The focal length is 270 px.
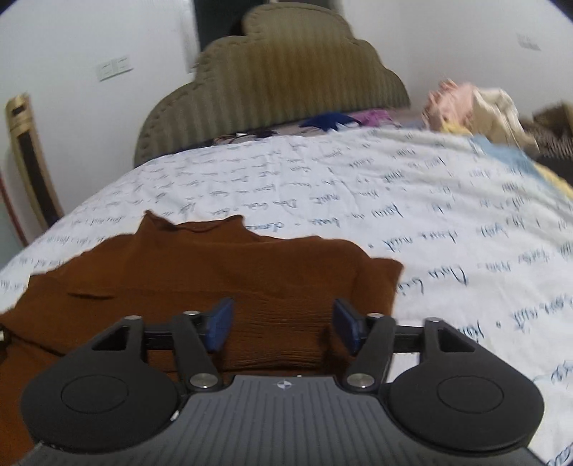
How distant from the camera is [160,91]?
1053 mm

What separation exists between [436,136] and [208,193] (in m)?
0.549

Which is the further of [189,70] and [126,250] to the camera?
[189,70]

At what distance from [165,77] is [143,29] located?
12.21 inches

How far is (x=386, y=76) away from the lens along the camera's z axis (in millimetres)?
1677

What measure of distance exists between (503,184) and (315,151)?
15.60 inches

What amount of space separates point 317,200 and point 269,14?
1.395 meters

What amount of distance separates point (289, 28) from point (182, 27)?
0.607 metres

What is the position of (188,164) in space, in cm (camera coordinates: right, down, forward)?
(-24.3, -19.4, 63.9)

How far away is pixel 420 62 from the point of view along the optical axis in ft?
5.377

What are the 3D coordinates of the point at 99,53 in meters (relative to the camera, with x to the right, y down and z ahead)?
(-0.867, -0.879, 0.792)

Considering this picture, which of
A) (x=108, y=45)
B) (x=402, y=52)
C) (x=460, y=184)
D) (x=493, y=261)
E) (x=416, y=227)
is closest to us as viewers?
(x=493, y=261)

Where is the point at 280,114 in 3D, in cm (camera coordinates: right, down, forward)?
(-1.2, -70.5, 138.6)

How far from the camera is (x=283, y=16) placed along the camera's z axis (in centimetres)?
112.7

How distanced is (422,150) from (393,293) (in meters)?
0.429

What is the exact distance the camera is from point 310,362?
150 millimetres

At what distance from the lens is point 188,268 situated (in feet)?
0.880

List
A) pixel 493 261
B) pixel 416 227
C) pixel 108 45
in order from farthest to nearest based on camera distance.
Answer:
pixel 108 45, pixel 416 227, pixel 493 261

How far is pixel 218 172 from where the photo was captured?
21.90 inches

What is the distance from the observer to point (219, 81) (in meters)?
1.138

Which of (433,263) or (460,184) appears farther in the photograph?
(460,184)

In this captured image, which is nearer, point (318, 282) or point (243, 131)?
point (318, 282)

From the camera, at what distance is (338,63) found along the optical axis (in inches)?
56.16
